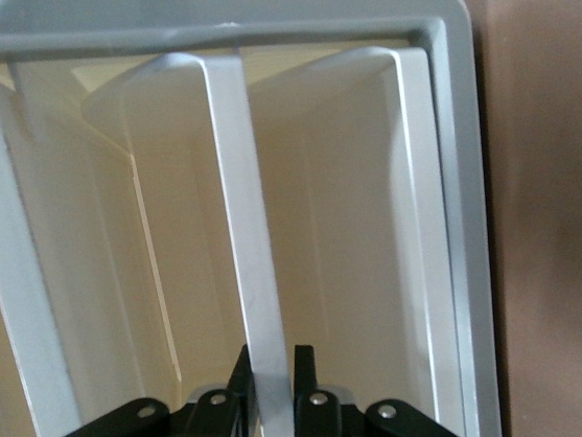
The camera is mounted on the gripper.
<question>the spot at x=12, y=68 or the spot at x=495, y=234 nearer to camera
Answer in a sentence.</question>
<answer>Measured from the camera, the closer of the spot at x=12, y=68 and the spot at x=495, y=234 is the spot at x=12, y=68.</answer>
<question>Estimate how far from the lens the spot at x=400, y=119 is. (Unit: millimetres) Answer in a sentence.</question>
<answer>From where the picture was taken, the spot at x=400, y=119 is about 149 millimetres away.</answer>
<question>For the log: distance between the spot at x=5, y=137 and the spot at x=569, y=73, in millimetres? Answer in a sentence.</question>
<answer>In the real scene, the spot at x=5, y=137 and the spot at x=569, y=73 are separated by 157 millimetres, point to point.</answer>
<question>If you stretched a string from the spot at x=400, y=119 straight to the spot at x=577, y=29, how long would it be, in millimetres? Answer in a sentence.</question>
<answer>Measured in 3D, the distance from the spot at x=400, y=119 to the spot at x=577, y=29 is 57 millimetres.</answer>
